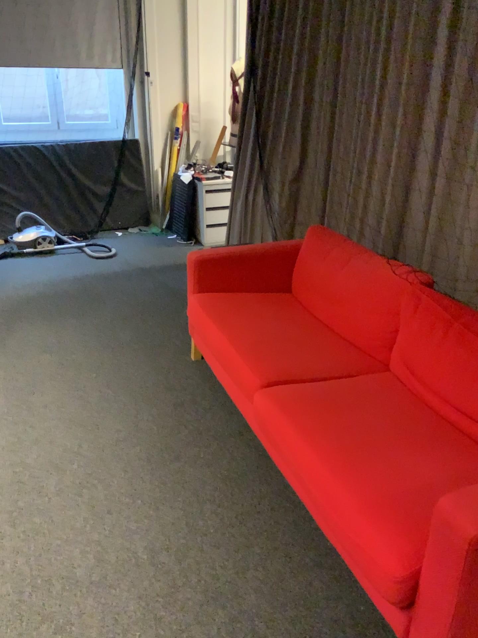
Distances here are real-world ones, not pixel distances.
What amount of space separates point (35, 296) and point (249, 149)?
1923 mm

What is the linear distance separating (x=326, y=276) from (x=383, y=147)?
81 centimetres

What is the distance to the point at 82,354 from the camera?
304 cm

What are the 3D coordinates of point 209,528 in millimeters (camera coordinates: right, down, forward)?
(-103, 771, 1877)

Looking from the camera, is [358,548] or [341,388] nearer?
[358,548]

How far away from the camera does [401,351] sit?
7.06ft

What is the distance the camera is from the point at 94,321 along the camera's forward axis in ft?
11.3

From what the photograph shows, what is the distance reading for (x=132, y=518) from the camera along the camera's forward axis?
6.28ft

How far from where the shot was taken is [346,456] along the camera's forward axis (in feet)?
5.28

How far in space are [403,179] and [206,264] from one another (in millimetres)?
1108

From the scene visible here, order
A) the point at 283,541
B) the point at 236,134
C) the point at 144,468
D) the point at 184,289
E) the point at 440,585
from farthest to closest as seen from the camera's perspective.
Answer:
the point at 236,134, the point at 184,289, the point at 144,468, the point at 283,541, the point at 440,585

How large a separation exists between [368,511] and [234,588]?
0.56 metres

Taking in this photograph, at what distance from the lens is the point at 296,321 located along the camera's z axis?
2.56 metres

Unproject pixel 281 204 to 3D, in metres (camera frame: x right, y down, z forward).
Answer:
(0.30, -0.75, 3.65)

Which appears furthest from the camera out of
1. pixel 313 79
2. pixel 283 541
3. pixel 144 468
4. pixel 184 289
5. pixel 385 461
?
pixel 184 289

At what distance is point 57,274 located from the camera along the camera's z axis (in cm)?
430

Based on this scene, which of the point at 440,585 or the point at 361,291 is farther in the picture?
the point at 361,291

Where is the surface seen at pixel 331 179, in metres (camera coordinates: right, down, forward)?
(0.59, -0.83, 3.31)

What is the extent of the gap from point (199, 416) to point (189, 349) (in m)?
0.66

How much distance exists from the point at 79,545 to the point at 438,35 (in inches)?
100

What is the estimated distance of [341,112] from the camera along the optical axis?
311cm

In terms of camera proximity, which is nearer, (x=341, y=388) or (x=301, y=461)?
(x=301, y=461)

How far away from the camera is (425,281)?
7.22 ft
